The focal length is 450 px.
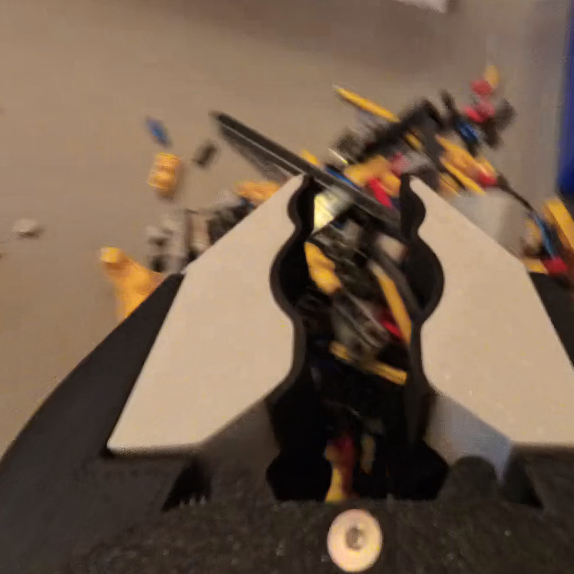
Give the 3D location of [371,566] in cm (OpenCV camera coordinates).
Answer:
(1.0, 2.9, 5.1)

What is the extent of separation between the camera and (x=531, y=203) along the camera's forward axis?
220mm

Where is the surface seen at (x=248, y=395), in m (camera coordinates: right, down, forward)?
(-0.005, 0.016, 0.074)

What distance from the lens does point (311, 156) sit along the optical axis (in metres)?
0.241

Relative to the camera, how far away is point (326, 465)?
179mm

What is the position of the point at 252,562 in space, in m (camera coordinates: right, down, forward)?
(-0.003, 0.028, 0.053)

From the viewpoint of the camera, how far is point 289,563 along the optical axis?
5.3 centimetres

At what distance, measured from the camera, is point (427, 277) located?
9.5 centimetres

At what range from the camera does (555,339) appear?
7.4 cm

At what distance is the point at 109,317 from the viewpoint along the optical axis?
0.227m

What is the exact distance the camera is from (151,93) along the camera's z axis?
27.2cm

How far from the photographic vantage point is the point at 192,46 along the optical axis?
0.282 meters
